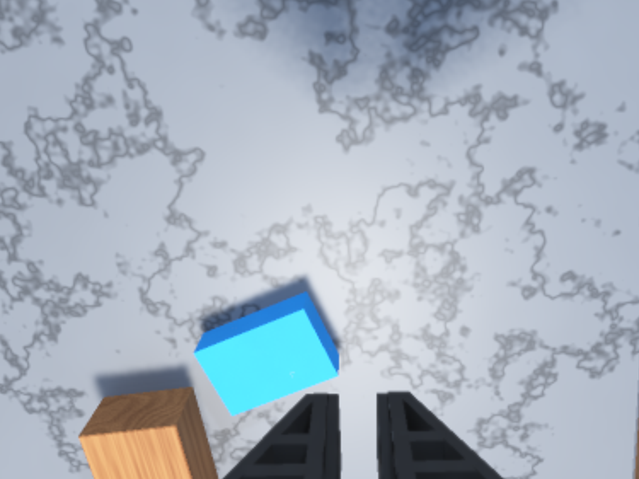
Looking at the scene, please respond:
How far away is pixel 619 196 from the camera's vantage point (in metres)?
0.241

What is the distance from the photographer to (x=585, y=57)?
225mm

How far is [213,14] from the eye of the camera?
0.750 feet

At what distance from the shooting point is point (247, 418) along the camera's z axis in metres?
0.284

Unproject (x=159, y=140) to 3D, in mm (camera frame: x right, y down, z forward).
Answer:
(-60, -37, 245)

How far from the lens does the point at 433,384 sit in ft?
0.897

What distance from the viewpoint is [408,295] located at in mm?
260

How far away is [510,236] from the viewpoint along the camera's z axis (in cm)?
24.9

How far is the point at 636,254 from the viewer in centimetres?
24.8
